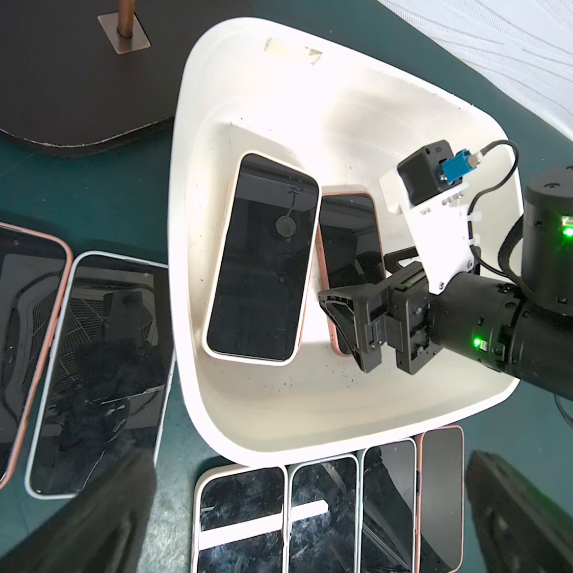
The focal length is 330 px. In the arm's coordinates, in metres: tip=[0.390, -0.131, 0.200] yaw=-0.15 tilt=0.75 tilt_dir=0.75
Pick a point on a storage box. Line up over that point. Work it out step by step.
Storage box: at (279, 101)
Where the gripper would land: (192, 375)
Gap right in the image: about 0.062 m
Gap up in the image: about 0.214 m
Image right, in the arm's axes = (cos(yaw), sin(yaw)) = (cos(-0.15), sin(-0.15)) = (0.989, -0.149)
Image up, in the arm's axes = (-sin(yaw), cos(yaw)) = (0.149, 0.989)
Move = gap right * image right + gap up * image up = 0.062 * (0.989, -0.149) + 0.214 * (0.149, 0.989) = (0.093, 0.202) m
Goal = tip + move = (0.390, -0.131) + (0.093, 0.202) = (0.483, 0.071) m
Length of the move = sqrt(0.093^2 + 0.202^2) = 0.222 m
Lined up to begin with (within 0.02 m)? 0.222 >= 0.02, so no
